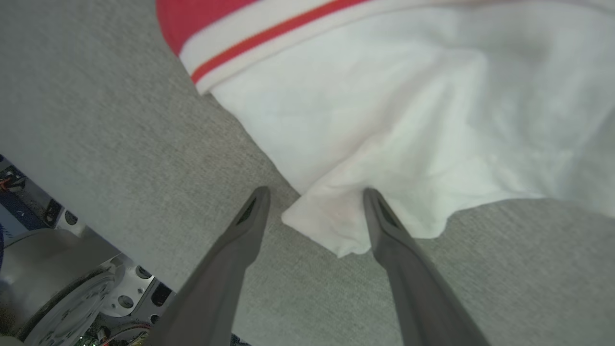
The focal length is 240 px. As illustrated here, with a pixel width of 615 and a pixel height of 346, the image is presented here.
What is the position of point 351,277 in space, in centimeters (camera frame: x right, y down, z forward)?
(2.1, 5.1, 11.3)

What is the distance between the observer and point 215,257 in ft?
0.235

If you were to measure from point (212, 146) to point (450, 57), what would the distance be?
0.321ft

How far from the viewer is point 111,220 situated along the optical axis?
0.418ft

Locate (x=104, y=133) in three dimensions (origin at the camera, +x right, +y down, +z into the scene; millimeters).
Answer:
(-97, -18, 110)

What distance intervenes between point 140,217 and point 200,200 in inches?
1.57

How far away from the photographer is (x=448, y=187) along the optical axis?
0.088m

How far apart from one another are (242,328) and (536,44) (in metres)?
0.182

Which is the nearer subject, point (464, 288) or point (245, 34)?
point (245, 34)

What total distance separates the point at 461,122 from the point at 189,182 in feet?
0.379

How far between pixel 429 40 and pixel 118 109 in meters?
0.131

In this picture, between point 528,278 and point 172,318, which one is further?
point 528,278

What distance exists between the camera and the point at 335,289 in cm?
11.6

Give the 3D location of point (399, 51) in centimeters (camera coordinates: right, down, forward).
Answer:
(3.3, -4.2, 8.3)

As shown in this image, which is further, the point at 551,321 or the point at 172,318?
the point at 551,321

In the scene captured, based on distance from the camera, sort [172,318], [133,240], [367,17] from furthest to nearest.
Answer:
[133,240]
[367,17]
[172,318]

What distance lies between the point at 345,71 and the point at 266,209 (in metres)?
0.062

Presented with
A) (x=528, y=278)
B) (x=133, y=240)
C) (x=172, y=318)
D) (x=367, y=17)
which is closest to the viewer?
(x=172, y=318)

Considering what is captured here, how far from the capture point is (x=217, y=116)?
0.100m

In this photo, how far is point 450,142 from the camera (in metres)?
0.083

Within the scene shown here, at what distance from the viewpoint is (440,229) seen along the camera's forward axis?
3.75 inches

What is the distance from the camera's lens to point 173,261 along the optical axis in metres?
0.129

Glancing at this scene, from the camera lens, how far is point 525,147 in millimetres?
79
